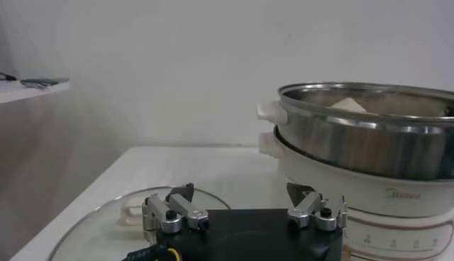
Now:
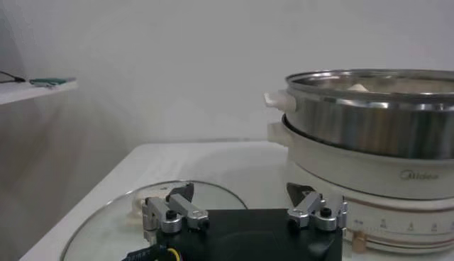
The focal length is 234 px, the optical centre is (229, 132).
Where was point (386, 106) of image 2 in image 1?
[374, 126]
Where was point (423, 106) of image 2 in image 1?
[409, 128]
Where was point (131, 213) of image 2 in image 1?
[120, 220]
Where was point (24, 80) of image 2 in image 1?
[16, 79]
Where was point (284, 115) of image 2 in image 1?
[276, 127]
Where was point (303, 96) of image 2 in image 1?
[295, 110]
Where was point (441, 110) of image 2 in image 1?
[426, 133]
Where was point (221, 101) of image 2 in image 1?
[215, 107]
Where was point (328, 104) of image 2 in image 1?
[319, 121]
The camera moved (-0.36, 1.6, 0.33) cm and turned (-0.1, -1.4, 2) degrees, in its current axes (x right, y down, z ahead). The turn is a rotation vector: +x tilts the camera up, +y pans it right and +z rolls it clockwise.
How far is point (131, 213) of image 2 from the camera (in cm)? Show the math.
Same point in image 1: (120, 220)
Lens distortion: small
With the camera's turn undone = (120, 220) rotated by (0.1, 1.4, -2) degrees = (130, 222)
Disparity in y = 222 − 213 = 9 px, too small to triangulate
Depth by eye ≈ 36.6 cm
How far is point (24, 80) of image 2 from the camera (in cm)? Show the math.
Same point in image 1: (16, 79)
Lens distortion: small
With the camera's turn undone = (16, 79) rotated by (0.1, 1.4, -2) degrees = (24, 87)
Disparity in y = 87 − 80 = 7 px, too small to triangulate
Depth by eye ≈ 60.3 cm
